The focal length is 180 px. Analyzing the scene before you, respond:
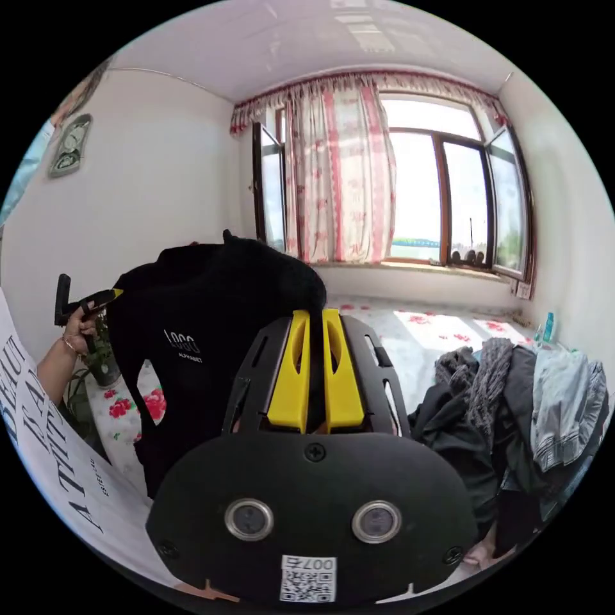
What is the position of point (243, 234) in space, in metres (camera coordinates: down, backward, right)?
(-0.841, -1.675, -0.691)

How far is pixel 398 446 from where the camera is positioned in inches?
1.70

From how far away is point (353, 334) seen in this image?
0.095 meters

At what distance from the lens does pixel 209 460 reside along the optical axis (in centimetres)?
3.9

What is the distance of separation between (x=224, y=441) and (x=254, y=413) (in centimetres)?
1.6

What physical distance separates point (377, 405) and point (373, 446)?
0.019 m

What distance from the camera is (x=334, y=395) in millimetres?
67

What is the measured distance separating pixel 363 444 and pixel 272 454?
28 millimetres

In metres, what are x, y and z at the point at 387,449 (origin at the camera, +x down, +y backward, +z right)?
(0.041, -0.043, 0.024)

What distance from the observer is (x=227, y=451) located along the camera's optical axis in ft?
0.140

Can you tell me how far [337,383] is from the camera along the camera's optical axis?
71 mm

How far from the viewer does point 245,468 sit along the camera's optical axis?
39 mm

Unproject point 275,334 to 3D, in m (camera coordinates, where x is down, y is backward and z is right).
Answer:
(0.010, -0.095, -0.019)

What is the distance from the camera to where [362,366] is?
0.077 m

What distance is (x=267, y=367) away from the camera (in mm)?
78

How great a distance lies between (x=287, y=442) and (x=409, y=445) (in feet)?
0.128
